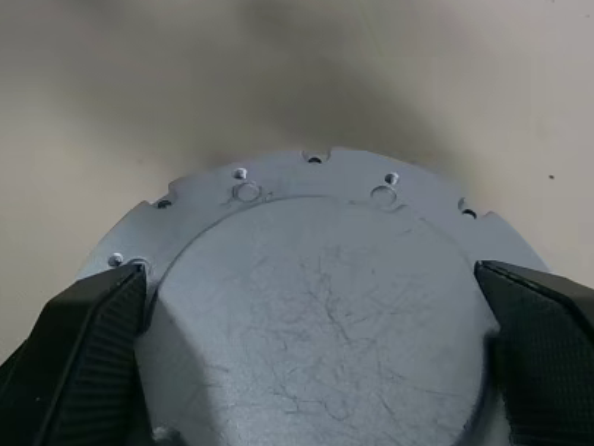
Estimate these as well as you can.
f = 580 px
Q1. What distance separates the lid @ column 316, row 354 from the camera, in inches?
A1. 3.5

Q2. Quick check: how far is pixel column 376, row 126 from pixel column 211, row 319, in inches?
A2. 3.8

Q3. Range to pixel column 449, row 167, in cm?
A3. 16.4

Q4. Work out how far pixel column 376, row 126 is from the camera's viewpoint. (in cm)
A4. 16.9

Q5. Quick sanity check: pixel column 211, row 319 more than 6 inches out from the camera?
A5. No.

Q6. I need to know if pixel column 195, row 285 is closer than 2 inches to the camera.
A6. No.

